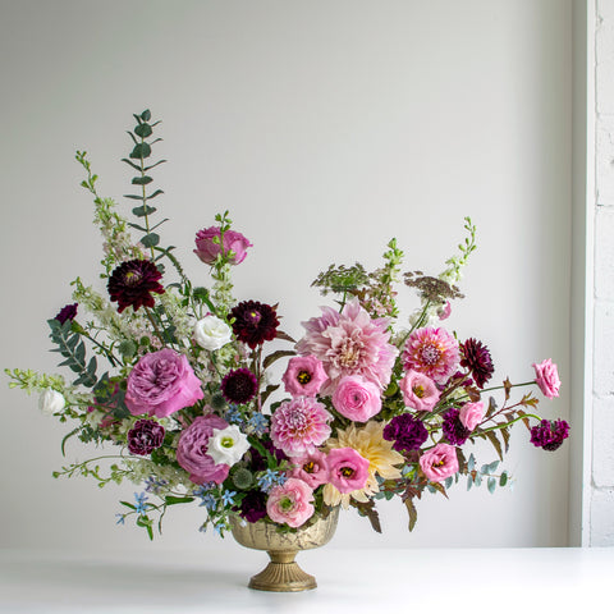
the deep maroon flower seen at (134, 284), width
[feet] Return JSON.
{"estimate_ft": 0.2}
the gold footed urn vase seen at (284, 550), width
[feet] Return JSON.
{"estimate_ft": 0.4}
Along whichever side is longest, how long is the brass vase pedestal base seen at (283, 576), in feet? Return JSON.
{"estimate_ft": 0.3}
